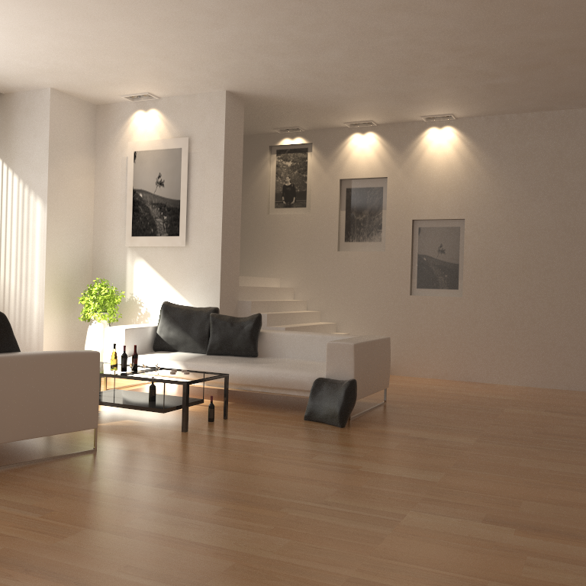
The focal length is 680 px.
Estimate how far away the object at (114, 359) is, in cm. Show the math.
Endpoints: (113, 343), (113, 371)
Actual size ≈ 26.2 cm
Size in pixels = 371 − 343 = 28 px
Distance = focal length × actual size ÷ size in pixels = 680 × 26.2 ÷ 28 = 636.3 cm
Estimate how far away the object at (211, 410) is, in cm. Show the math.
Endpoints: (211, 395), (211, 422)
Actual size ≈ 24.6 cm
Size in pixels = 422 − 395 = 27 px
Distance = focal length × actual size ÷ size in pixels = 680 × 24.6 ÷ 27 = 619.6 cm
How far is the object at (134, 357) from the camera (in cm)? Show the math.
Endpoints: (135, 344), (134, 372)
Actual size ≈ 26.6 cm
Size in pixels = √((135 − 134)² + (372 − 344)²) = 28 px
Distance = focal length × actual size ÷ size in pixels = 680 × 26.6 ÷ 28 = 646.0 cm
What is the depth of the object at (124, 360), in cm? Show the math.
Endpoints: (125, 345), (123, 372)
Actual size ≈ 24.9 cm
Size in pixels = √((125 − 123)² + (372 − 345)²) = 27 px
Distance = focal length × actual size ÷ size in pixels = 680 × 24.9 ÷ 27 = 627.1 cm
